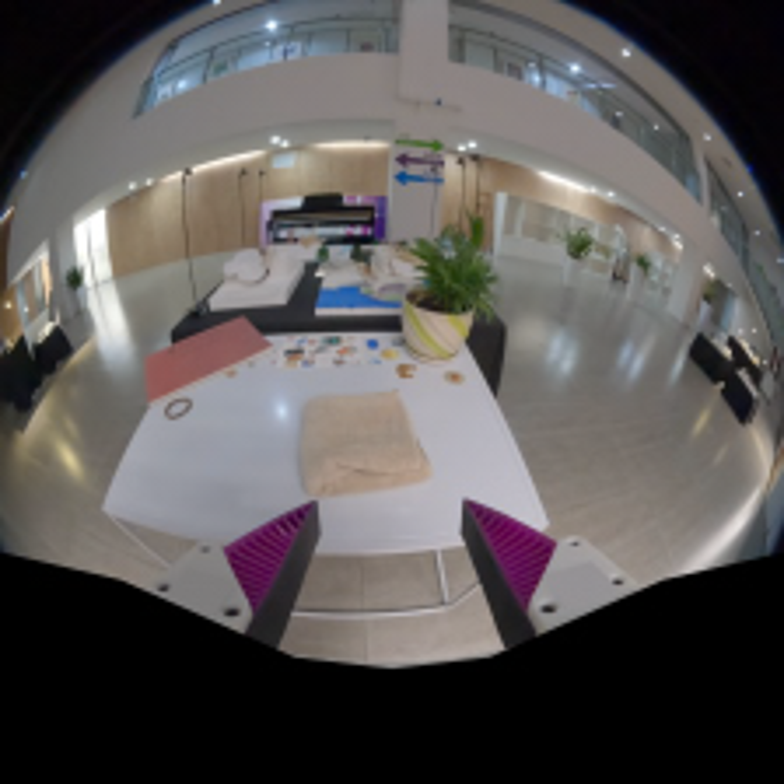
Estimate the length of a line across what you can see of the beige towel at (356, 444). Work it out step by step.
Actual size ≈ 19.9 cm
Edges: (301, 448), (416, 440)
Size in pixels = √((416 - 301)² + (448 - 440)²) = 115 px
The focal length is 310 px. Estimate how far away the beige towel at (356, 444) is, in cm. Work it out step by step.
Distance from the camera = focal length · actual size / size in pixels = 310 · 19.9 / 115 = 53.6 cm
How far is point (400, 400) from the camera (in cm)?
63.9
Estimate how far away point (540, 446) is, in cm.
162.7
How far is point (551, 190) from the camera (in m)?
4.543
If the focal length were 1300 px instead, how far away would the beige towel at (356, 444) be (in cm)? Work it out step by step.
Distance from the camera = focal length · actual size / size in pixels = 1300 · 19.9 / 115 = 225.0 cm
